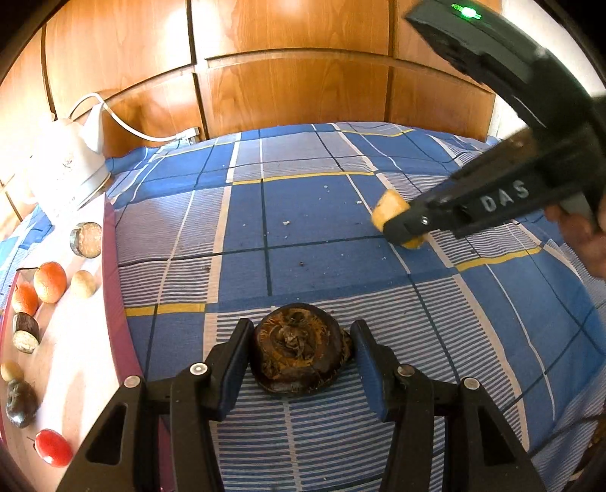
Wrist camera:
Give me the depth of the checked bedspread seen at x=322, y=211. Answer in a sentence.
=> It's about 0.194 m away.
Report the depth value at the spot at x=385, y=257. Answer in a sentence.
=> It's about 0.157 m away.
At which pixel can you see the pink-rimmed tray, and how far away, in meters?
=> x=113, y=265, 0.141 m
